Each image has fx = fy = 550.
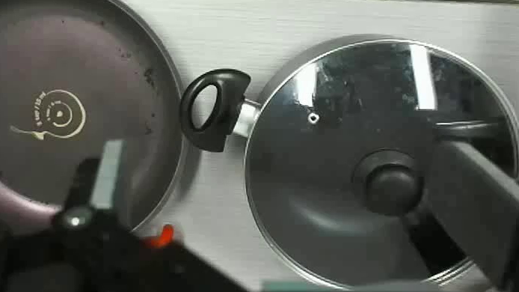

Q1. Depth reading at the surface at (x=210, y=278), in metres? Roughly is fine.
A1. Approximately 0.09 meters.

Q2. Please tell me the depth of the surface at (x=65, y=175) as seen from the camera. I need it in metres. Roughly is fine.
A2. Approximately 0.63 meters.

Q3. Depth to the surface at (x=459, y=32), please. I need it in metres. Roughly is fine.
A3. Approximately 0.60 meters.

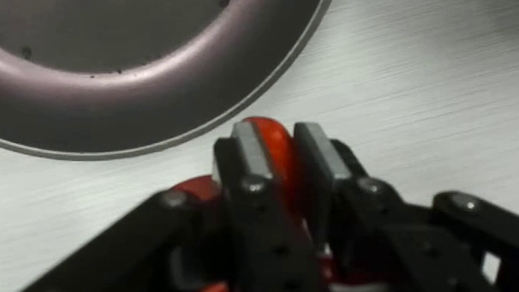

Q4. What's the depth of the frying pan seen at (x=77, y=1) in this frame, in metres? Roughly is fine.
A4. Approximately 0.35 meters.

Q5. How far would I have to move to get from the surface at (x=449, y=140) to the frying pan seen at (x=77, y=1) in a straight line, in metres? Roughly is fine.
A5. Approximately 0.30 meters.

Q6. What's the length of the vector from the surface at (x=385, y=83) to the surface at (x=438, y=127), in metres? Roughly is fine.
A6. Approximately 0.06 meters.

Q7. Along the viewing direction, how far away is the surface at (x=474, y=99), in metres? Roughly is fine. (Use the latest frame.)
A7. Approximately 0.44 meters.

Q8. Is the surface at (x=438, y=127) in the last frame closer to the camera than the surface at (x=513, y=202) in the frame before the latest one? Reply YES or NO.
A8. NO.

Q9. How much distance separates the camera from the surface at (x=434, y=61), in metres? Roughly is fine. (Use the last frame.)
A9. Approximately 0.42 meters.

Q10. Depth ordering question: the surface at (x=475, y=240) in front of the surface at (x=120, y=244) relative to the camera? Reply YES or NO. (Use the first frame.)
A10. NO.

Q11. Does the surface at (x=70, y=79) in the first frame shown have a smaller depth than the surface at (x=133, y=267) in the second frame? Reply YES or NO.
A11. NO.

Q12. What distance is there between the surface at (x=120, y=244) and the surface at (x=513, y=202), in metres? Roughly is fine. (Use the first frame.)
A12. Approximately 0.09 meters.

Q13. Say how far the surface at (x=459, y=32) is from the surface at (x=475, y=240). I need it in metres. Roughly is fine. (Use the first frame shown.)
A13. Approximately 0.50 meters.

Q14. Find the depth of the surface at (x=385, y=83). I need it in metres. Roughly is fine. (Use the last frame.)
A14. Approximately 0.42 meters.

